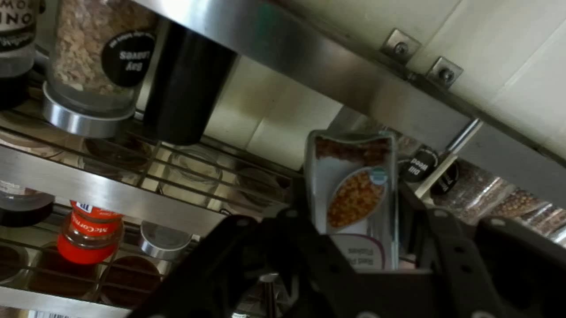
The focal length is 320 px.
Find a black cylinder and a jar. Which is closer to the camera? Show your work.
Black cylinder: pixel (195, 60), depth ~ 17.0 cm
Jar: pixel (468, 191), depth ~ 23.2 cm
Comparison: 17.0 < 23.2
Answer: black cylinder
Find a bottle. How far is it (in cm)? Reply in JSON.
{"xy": [91, 234], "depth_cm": 24.9}
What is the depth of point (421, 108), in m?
0.175
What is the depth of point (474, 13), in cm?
23.2
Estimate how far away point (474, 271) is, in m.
0.086
